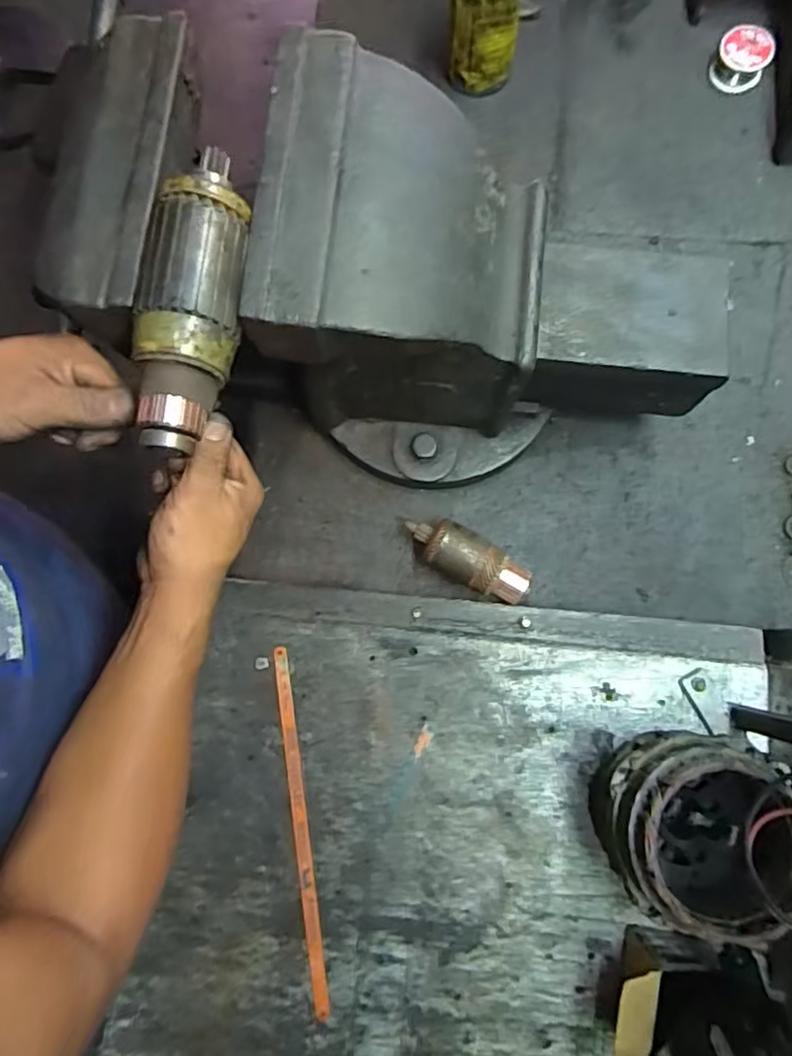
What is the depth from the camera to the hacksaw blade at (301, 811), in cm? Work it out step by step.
Edge pixels: (280, 646), (322, 1023)
Real size across the view ≈ 33.5 cm
Size in pixels = √((322 − 280)² + (1023 − 646)²) = 379 px
Focal length ≈ 590 px
Distance from the camera = focal length × real size ÷ size in pixels = 590 × 33.5 ÷ 379 = 52.2 cm
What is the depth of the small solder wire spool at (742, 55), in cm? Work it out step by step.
Edge pixels: (741, 24), (741, 94)
Real size across the view ≈ 7.8 cm
Size in pixels = 94 − 24 = 70 px
Distance from the camera = focal length × real size ÷ size in pixels = 590 × 7.8 ÷ 70 = 65.7 cm
